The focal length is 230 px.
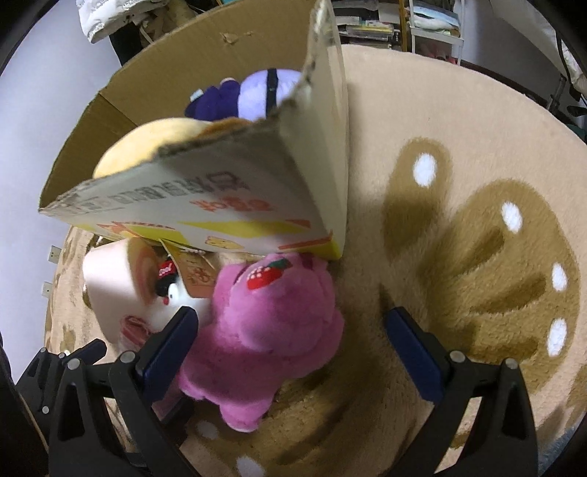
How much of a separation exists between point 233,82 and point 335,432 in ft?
0.797

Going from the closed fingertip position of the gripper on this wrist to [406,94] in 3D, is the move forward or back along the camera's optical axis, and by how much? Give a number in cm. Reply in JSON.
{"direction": "forward", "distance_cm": 2.9}

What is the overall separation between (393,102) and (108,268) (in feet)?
0.853

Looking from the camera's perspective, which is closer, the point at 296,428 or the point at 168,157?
the point at 168,157

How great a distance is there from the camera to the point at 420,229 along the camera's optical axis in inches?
4.84

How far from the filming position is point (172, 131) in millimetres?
65

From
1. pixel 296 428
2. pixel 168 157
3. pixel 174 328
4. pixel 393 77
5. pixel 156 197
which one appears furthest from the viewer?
pixel 393 77

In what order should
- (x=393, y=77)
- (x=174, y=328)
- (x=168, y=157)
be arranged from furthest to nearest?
(x=393, y=77) > (x=174, y=328) > (x=168, y=157)

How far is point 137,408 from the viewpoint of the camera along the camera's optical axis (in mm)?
40

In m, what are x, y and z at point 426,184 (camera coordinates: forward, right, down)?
(0.129, 0.090, -0.040)

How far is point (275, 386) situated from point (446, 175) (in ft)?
0.558

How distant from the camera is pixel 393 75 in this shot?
0.172m

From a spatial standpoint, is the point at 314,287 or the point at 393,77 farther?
the point at 393,77

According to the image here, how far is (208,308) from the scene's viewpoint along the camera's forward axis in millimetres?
119

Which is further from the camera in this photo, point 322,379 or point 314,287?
point 322,379

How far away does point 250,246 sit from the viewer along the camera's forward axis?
0.116 metres

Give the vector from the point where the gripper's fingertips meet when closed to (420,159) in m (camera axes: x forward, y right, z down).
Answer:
(0.006, 0.091, -0.097)

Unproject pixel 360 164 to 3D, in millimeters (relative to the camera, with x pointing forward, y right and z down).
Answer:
(148, 48, -56)

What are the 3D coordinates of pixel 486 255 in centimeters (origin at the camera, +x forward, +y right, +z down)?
(10.3, 12.2, 0.8)

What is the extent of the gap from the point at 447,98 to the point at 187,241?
255 millimetres

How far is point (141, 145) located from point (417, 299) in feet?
0.499

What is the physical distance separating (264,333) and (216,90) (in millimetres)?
151

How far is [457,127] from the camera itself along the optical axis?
0.439 ft

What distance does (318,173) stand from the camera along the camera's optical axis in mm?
55

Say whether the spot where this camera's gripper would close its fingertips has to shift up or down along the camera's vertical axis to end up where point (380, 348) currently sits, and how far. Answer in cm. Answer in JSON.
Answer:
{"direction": "down", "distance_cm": 2.2}

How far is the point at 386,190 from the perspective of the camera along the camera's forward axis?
0.449 feet

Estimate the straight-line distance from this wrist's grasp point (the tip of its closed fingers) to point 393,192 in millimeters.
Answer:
95
